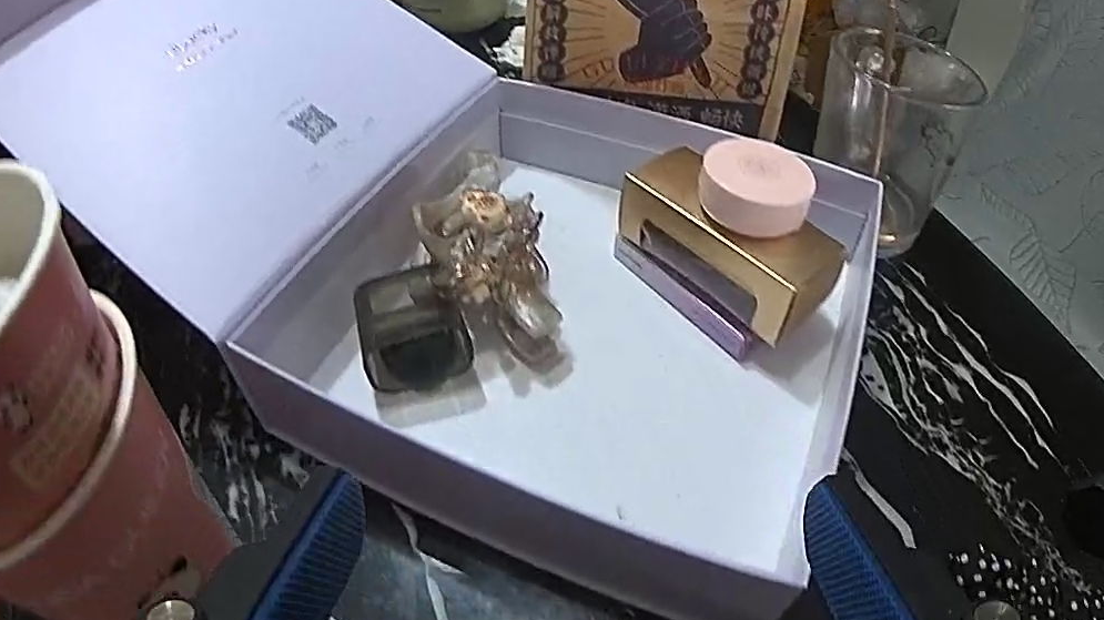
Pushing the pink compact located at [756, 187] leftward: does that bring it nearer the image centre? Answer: Yes.
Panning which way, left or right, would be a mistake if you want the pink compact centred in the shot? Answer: Left.
